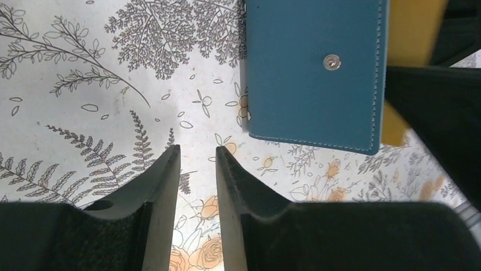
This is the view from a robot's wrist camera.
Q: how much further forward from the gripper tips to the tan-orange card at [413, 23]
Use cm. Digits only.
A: 4.4
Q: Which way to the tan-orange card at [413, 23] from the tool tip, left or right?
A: right
